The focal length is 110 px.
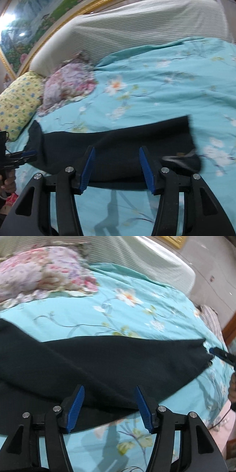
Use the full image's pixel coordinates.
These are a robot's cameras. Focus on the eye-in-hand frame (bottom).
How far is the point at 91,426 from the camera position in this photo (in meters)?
0.132

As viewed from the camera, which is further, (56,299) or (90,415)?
(56,299)

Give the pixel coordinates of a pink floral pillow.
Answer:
(39, 272)

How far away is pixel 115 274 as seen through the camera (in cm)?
41.6

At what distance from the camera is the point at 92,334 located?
0.765 feet

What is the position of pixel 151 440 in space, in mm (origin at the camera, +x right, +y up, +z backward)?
(61, -146, -142)

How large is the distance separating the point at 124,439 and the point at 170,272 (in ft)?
2.880

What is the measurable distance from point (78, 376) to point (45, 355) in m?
0.061

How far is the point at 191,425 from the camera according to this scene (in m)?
0.054

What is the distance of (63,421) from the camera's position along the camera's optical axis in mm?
61

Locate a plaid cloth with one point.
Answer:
(212,318)

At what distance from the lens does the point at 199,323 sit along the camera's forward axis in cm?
50.4

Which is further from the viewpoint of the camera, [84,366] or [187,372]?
[187,372]

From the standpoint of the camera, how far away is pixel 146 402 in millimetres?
85

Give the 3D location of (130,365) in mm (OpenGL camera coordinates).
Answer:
(24, -21, -213)

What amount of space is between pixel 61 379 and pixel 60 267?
35.7 cm

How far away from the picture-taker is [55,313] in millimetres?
232

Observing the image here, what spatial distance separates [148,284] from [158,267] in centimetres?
17.0

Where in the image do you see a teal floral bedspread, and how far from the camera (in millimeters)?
(130, 318), 319 millimeters

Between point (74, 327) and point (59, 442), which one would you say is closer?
point (59, 442)
